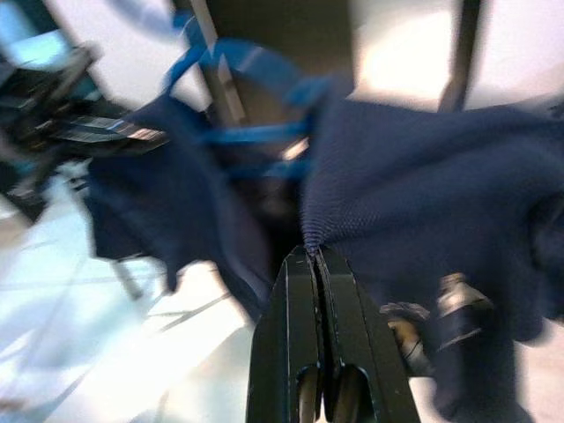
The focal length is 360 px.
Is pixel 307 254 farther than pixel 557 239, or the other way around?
pixel 557 239

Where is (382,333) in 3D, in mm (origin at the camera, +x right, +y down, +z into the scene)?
(21, 26, 72)

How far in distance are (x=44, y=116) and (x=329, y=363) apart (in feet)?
0.762

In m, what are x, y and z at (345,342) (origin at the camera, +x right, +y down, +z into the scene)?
(0.012, 0.027, 0.068)

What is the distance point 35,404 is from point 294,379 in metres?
1.208

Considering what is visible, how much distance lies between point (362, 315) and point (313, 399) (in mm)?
19

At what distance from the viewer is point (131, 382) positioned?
93.6 cm

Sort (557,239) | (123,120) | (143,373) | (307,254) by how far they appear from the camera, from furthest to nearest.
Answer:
(143,373) → (123,120) → (557,239) → (307,254)

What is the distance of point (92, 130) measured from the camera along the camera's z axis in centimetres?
22.0

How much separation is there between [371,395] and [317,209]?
0.059 meters

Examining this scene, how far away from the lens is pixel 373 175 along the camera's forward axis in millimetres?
125

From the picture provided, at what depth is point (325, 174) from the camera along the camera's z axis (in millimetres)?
122

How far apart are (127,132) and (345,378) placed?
0.184m

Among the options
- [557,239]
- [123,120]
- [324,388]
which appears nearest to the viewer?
[324,388]

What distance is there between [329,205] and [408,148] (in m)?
0.037

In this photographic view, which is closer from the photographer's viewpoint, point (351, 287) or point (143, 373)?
point (351, 287)

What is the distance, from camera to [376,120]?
12.2 centimetres

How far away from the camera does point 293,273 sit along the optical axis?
0.087 m

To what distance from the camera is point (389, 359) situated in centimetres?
6.7

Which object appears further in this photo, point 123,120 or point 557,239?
point 123,120

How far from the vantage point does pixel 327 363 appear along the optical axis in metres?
0.069

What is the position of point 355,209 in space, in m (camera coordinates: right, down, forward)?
(0.025, 0.002, 0.119)

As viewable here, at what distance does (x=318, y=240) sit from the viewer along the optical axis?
104 millimetres
